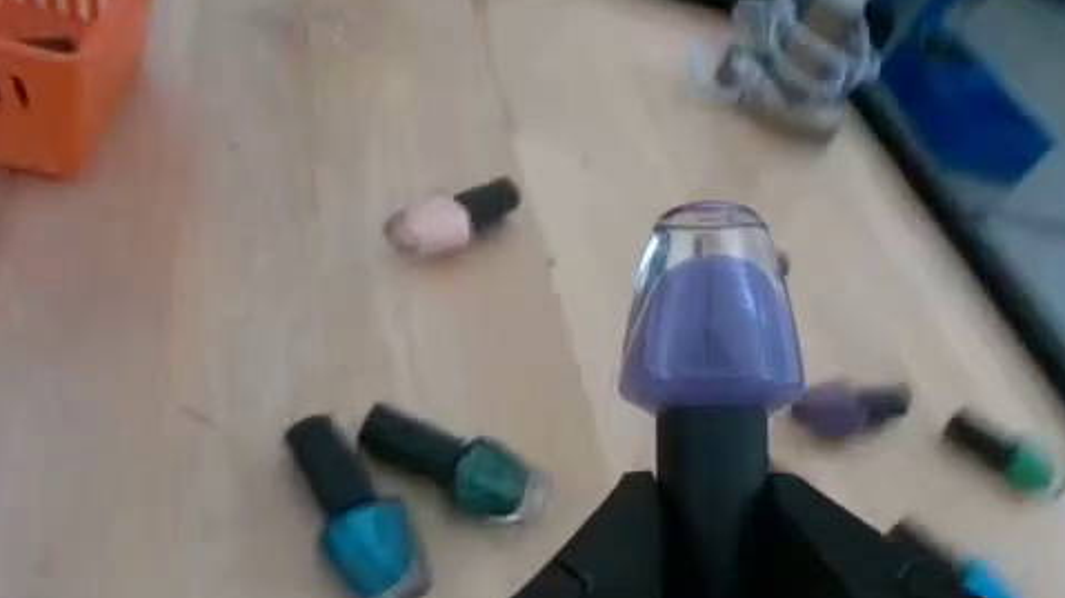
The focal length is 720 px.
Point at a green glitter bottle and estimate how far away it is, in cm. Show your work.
Location: (494, 487)
Edges: (371, 408), (533, 510)
Size in pixels = √((533 - 371)² + (510 - 408)²) = 191 px
Real size ≈ 6.0 cm
Distance from the camera = focal length · real size / size in pixels = 720 · 6.0 / 191 = 22.6 cm
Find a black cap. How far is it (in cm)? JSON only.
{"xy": [336, 476], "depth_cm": 20.7}
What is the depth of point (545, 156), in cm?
36.3
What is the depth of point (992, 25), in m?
4.29
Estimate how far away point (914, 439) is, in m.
0.34
